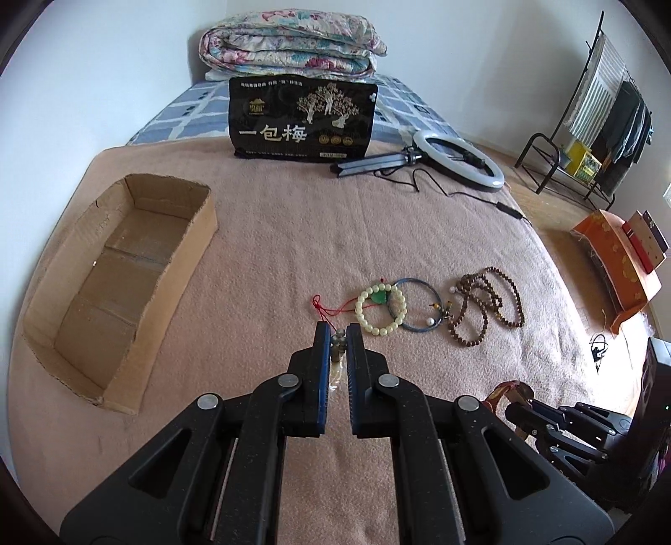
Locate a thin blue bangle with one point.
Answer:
(419,305)

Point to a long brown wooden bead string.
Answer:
(482, 308)

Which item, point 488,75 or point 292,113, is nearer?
point 292,113

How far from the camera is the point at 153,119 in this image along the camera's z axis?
54.1cm

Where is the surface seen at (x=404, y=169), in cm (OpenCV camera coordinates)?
(13.5, -18.7, 47.5)

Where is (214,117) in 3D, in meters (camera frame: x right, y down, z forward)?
(-0.313, -0.379, 0.535)

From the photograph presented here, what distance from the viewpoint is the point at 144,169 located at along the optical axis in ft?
1.172

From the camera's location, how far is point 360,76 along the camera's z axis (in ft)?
2.905

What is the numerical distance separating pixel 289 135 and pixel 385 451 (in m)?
0.444

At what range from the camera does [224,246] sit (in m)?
0.295

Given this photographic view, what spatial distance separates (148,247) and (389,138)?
1.868 feet

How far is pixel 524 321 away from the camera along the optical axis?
0.292 metres

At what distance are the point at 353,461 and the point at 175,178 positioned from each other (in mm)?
361

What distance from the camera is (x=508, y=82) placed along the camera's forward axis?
1.189 m

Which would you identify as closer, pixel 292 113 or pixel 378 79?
pixel 292 113

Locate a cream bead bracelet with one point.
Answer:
(381, 310)

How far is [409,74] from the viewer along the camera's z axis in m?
1.246

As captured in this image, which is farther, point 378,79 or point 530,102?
point 530,102

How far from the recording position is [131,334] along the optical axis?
0.198 m

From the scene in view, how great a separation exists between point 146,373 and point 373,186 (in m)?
0.412
